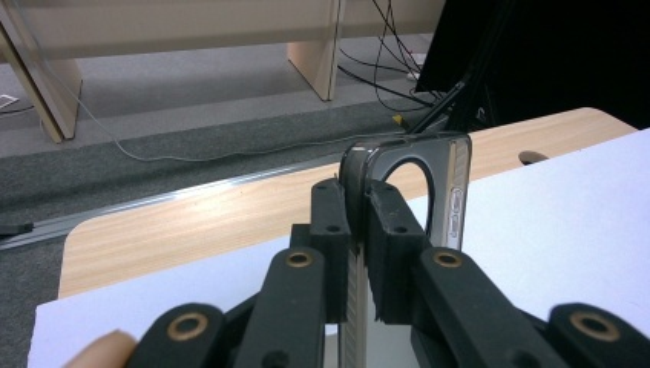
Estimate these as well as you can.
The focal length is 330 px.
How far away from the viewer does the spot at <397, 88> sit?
1.98 meters.
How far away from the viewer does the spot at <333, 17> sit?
1.51 meters.
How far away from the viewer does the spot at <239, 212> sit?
0.34 meters.
